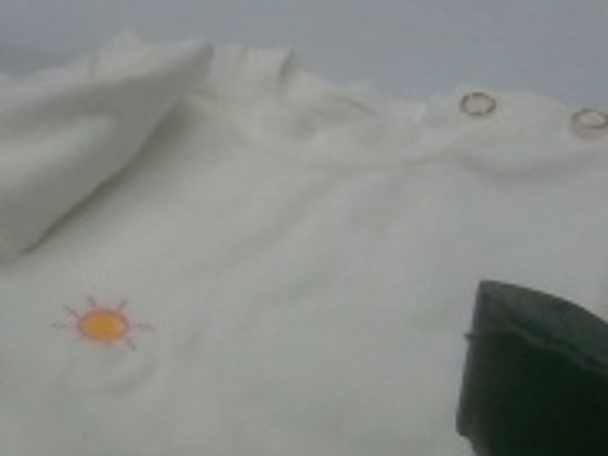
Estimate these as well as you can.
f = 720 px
The point at (384, 322) sits 21.2 cm from the camera.
Looking at the point at (540, 183) and the point at (107, 401), the one further back is the point at (540, 183).
In this image, the depth of the point at (282, 156) is roughly 27.5 cm.
In this photo, of the point at (302, 54) and the point at (64, 308), the more distant one is the point at (302, 54).
The point at (64, 308) and the point at (302, 54) are 19.2 cm apart.
Measured from the camera, the point at (156, 361) is 19.3 cm away.
The point at (107, 401) and the point at (156, 361) sit about 1.9 cm from each other.
